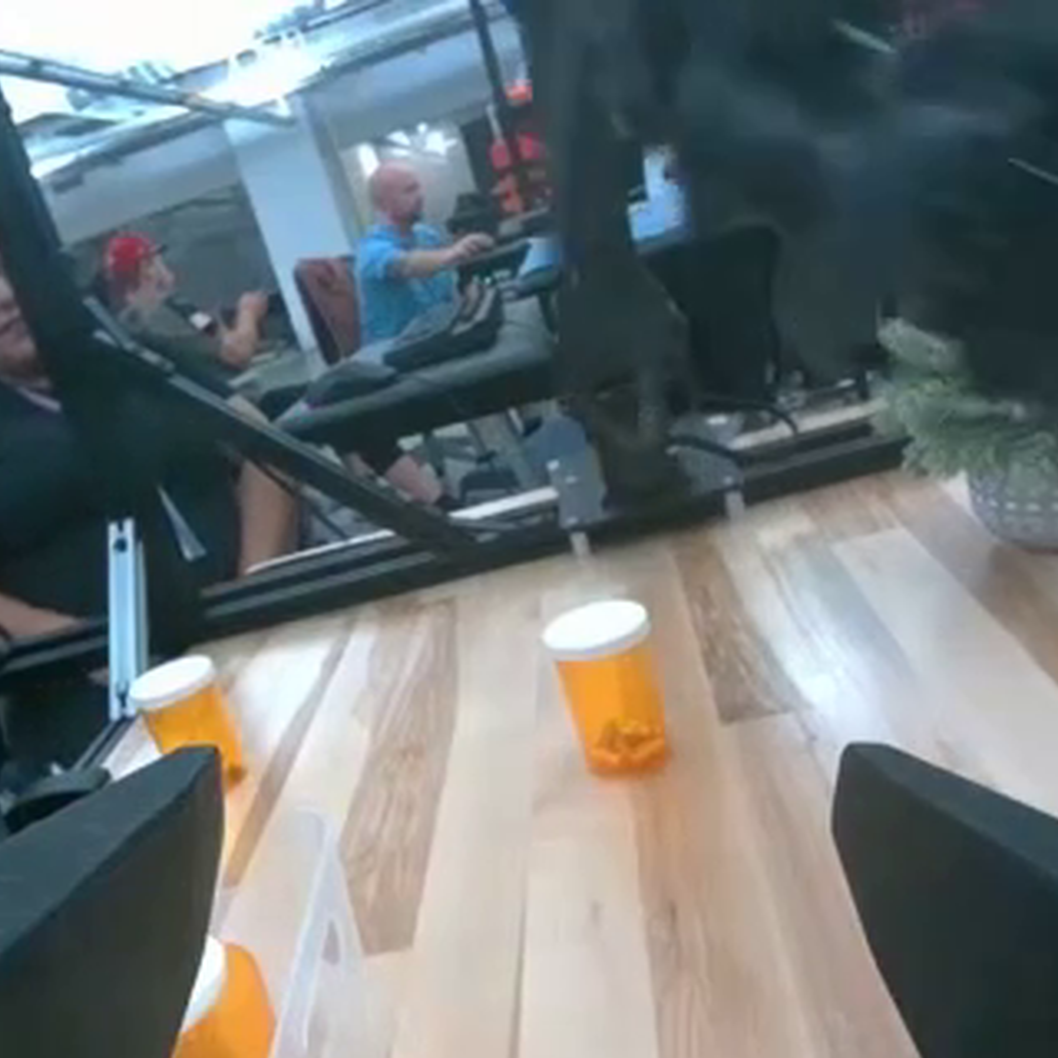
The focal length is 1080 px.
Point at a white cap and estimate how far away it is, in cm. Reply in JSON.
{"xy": [600, 629], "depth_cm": 45.1}
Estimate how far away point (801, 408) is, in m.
0.844
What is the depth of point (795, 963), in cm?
33.5
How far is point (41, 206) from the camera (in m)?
0.719
